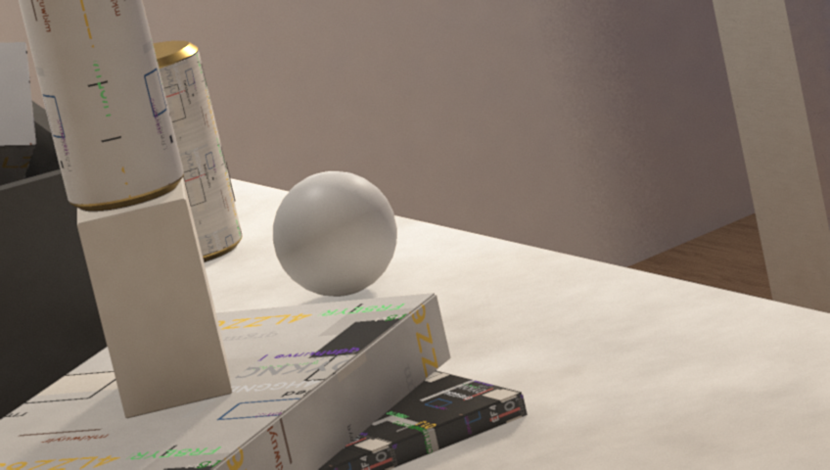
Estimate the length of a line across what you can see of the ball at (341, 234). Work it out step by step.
True size: about 6.5 cm
Edges: (273, 234), (396, 234)
Apparent size = 396 - 273 = 123 px
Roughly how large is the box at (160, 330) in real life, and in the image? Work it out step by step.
True size: about 9.3 cm
Edges: (131, 207), (179, 406)
Apparent size = sqrt((179 - 131)^2 + (406 - 207)^2) = 205 px
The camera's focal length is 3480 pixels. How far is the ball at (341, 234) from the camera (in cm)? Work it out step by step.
Depth = focal length * true size / apparent size = 3480 * 6.5 / 123 = 183.9 cm
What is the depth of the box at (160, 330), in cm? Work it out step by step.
Depth = focal length * true size / apparent size = 3480 * 9.3 / 205 = 157.9 cm
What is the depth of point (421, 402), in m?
1.593
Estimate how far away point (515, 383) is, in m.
1.630
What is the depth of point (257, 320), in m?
1.669
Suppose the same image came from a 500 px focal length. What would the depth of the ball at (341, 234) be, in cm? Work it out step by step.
Depth = focal length * true size / apparent size = 500 * 6.5 / 123 = 26.4 cm
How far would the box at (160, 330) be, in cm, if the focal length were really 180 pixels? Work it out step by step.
Depth = focal length * true size / apparent size = 180 * 9.3 / 205 = 8.2 cm
